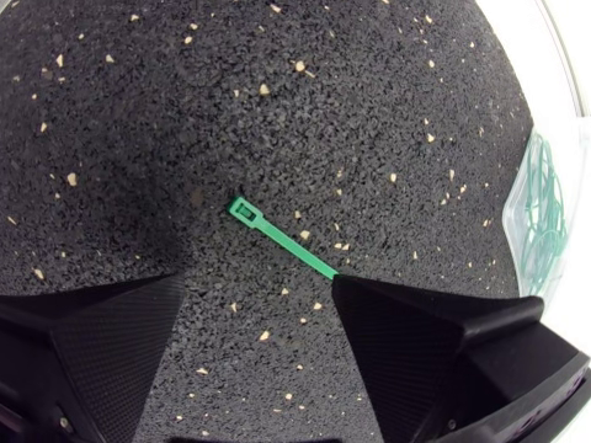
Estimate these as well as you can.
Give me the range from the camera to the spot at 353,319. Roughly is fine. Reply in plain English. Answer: Somewhere near 90 millimeters.
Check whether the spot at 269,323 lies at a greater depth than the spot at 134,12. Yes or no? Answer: yes
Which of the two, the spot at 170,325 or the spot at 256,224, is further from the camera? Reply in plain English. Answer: The spot at 256,224 is further away.
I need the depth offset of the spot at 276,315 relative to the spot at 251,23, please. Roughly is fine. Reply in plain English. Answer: The spot at 276,315 sits 37 millimeters further back.
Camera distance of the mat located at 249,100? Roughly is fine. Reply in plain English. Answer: 113 millimeters, roughly.
